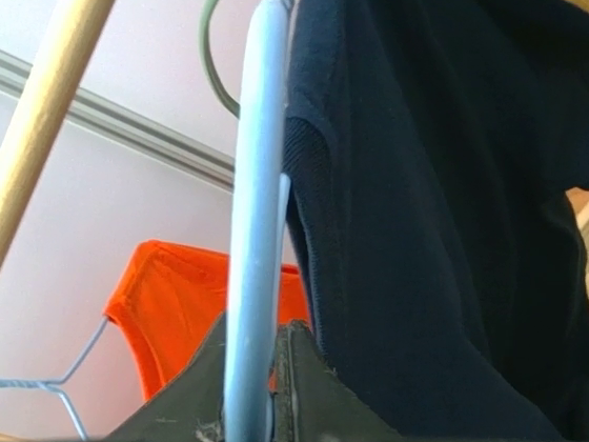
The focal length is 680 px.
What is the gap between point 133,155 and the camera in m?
0.837

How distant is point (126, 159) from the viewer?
83.1 cm

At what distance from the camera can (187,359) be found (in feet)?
1.926

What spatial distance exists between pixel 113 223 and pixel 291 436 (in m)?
0.739

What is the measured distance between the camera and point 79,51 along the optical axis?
15.75 inches

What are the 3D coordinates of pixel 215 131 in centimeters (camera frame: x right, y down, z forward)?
(-10.0, -11.1, 85.2)

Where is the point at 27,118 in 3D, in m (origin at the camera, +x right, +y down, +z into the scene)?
(-0.163, -0.063, 0.413)

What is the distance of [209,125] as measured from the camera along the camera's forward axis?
847 mm

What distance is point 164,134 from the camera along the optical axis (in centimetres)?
84.9

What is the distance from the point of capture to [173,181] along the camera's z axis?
85.4 centimetres

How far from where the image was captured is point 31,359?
0.684m

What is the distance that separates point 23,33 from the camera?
75.2 centimetres

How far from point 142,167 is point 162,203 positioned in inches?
2.02

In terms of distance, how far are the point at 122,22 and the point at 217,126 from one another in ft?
0.568

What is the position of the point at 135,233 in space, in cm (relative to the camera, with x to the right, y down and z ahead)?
(-19.0, 1.5, 80.0)
